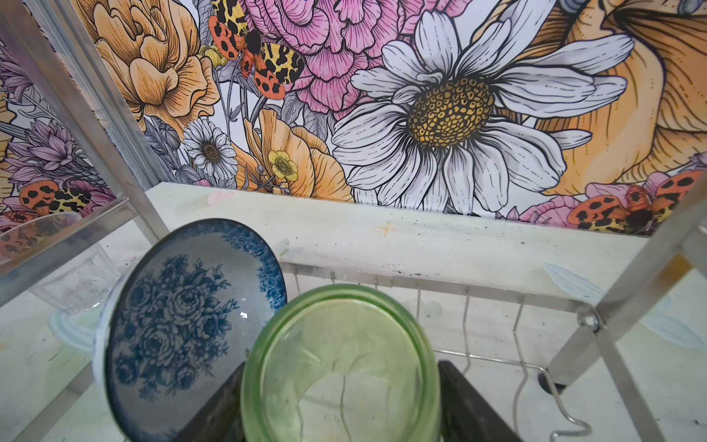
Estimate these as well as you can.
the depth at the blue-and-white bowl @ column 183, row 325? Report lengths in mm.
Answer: 169 mm
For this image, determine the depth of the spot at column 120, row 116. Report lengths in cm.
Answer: 50.5 cm
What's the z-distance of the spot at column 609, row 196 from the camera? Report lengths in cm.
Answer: 31.9 cm
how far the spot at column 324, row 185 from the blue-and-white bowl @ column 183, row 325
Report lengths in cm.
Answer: 33.0 cm
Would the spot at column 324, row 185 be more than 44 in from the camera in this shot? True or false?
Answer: False
